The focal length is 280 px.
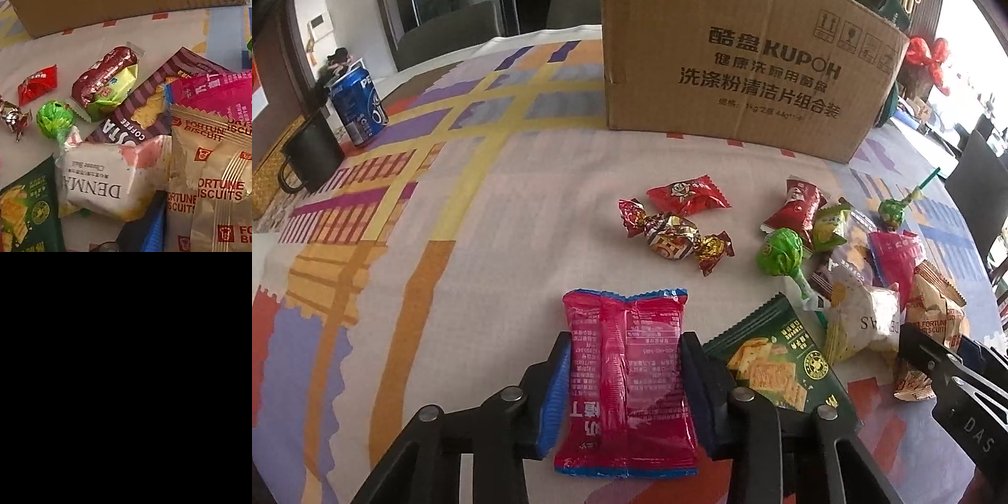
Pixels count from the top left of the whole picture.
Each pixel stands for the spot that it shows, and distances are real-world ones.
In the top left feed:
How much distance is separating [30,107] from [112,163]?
0.128m

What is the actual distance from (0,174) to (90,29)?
15.2 cm

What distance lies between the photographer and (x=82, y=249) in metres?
0.139

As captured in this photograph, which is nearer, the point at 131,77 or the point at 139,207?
the point at 139,207

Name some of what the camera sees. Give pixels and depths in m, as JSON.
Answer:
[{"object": "pink packet", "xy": [241, 101], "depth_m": 0.119}, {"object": "white Denmark cheese-ball bag", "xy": [111, 186], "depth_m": 0.122}]

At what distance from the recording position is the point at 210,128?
0.320 feet

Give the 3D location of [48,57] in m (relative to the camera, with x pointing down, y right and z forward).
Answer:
(-0.064, -0.079, 0.256)

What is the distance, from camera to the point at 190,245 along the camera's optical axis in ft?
0.292

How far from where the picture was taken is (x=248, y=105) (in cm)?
11.7

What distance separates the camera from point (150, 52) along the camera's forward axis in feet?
0.665

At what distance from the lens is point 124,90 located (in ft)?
0.541

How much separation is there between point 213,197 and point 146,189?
40 millimetres

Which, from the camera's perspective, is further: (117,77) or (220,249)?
(117,77)

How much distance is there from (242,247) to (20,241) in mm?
123

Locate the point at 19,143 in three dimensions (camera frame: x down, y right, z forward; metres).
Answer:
(0.013, -0.085, 0.205)

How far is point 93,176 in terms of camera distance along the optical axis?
4.93 inches

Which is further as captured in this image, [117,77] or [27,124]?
[27,124]

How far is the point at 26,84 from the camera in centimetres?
21.9
